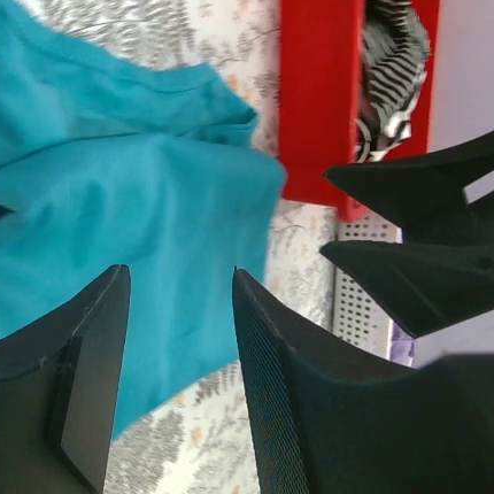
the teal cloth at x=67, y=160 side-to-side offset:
4.8 centimetres left
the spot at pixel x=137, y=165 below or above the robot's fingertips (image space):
above
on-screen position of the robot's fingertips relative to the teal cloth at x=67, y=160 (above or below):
below
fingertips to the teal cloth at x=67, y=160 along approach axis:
6.3 centimetres
